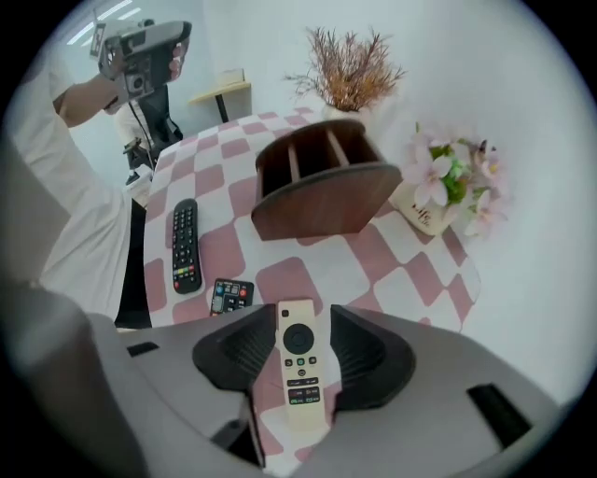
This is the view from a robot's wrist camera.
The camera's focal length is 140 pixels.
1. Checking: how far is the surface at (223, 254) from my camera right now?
7.6 inches, roughly.
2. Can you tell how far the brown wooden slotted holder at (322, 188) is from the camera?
The depth is 4.8 inches.
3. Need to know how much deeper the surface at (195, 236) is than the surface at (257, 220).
The surface at (195, 236) is farther by 1.1 inches.
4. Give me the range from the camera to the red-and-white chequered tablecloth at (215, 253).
The red-and-white chequered tablecloth at (215, 253) sits about 7.6 inches away.
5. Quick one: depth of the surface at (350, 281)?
Estimated at 7.4 inches.
